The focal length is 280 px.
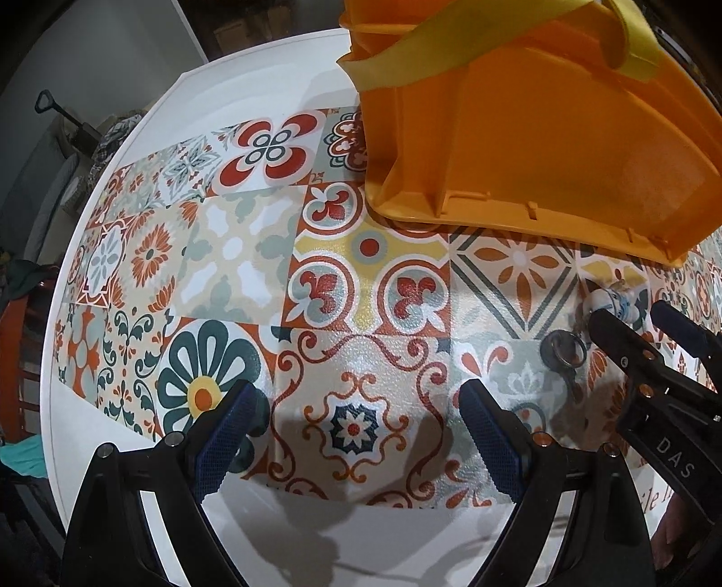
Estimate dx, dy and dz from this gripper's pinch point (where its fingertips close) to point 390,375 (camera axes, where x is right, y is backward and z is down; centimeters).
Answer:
(1.7, -0.7, 0.0)

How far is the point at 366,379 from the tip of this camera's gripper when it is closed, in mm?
9

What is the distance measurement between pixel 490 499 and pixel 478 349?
0.085m

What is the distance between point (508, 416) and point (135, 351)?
235 mm

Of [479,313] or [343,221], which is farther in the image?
[343,221]

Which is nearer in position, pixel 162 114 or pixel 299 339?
pixel 299 339

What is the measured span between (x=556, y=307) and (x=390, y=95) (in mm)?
146

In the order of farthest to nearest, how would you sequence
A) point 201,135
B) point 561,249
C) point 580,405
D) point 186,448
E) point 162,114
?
point 162,114
point 201,135
point 561,249
point 580,405
point 186,448

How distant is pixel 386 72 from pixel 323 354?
133 mm

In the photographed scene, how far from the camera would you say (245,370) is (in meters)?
0.146

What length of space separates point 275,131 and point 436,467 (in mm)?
277

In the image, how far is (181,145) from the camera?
0.227 m

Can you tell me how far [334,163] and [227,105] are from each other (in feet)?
0.664

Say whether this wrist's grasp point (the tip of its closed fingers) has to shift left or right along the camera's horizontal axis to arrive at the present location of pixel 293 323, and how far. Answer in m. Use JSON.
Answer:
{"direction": "left", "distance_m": 0.035}

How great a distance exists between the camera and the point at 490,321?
0.138m

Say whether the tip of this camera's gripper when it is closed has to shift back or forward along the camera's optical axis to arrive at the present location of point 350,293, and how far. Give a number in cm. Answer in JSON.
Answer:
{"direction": "forward", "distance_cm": 2.1}

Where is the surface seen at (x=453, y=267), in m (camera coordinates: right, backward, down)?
(0.054, -0.149, -0.023)

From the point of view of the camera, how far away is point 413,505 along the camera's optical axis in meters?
0.116

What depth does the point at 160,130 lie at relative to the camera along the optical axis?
254mm

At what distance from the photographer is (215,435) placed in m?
0.075

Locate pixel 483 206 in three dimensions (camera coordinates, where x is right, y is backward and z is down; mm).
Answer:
(72, -140, -58)

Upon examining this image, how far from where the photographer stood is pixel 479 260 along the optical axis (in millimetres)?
149

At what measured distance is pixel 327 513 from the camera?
11.9 cm

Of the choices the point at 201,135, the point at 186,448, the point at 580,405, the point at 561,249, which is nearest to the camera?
the point at 186,448

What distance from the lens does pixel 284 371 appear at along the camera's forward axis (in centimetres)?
14.4

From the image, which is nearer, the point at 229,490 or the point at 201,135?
the point at 229,490

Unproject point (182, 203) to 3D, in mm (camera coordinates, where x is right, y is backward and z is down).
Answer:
(-152, -193, -90)
